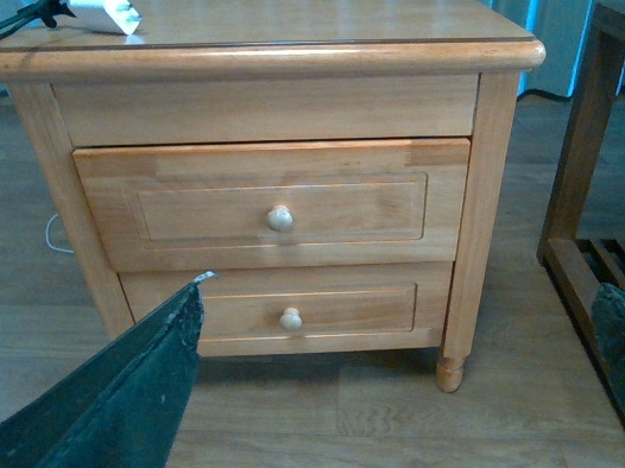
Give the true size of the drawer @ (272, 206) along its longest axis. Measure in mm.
371 millimeters.

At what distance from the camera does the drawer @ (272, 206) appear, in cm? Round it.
47 centimeters.

